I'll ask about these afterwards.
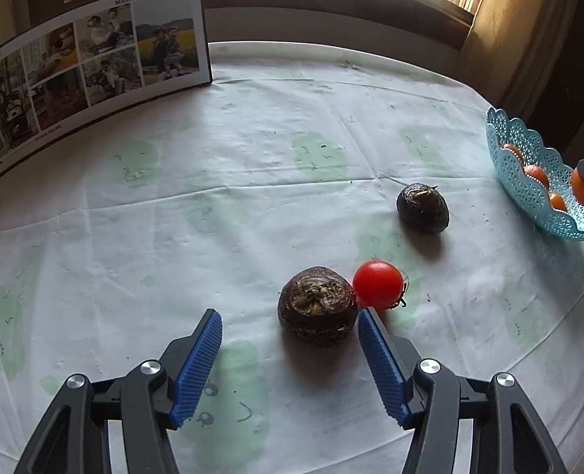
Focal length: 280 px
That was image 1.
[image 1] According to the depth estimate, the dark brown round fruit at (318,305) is 0.12 m from the camera.
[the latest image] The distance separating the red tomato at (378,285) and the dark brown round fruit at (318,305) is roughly 0.04 m.
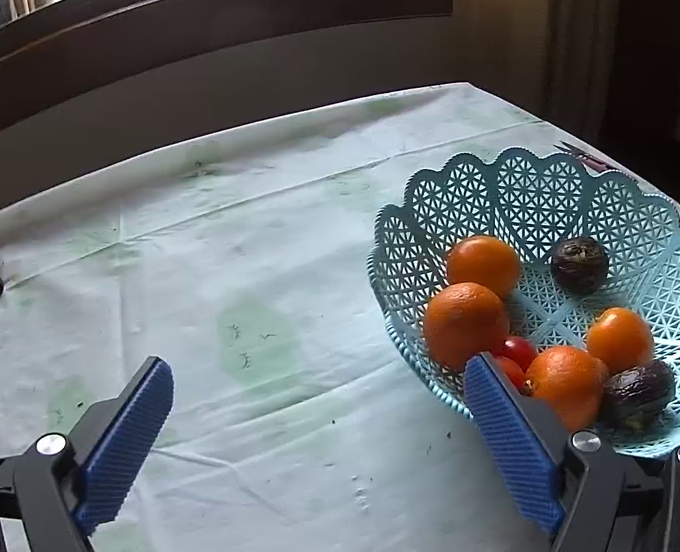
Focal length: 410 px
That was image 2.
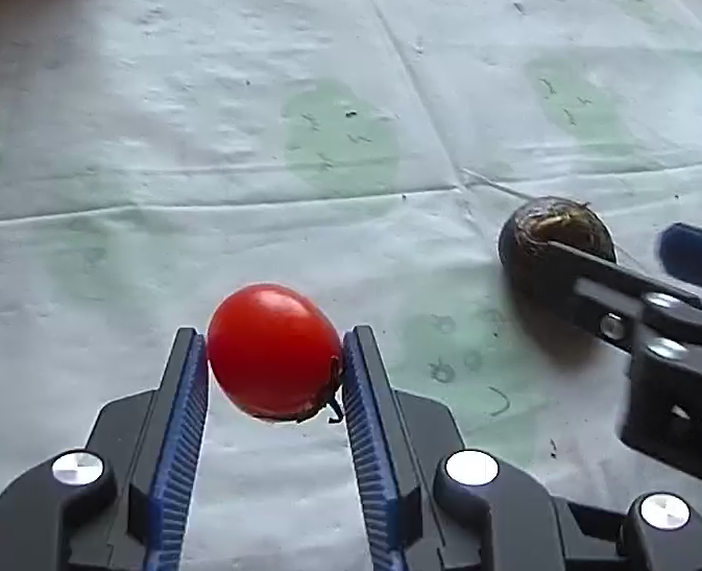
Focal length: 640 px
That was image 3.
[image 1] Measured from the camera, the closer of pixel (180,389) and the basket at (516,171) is pixel (180,389).
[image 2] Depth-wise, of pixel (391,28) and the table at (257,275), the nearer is the table at (257,275).
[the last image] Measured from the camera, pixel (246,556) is 0.15 m away.
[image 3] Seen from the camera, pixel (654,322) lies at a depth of 0.13 m.
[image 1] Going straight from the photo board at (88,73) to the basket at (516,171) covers 0.44 m.
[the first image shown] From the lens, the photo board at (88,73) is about 0.19 m away.
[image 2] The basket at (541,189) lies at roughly 0.26 m from the camera.
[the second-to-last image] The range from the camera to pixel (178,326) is 0.24 m.
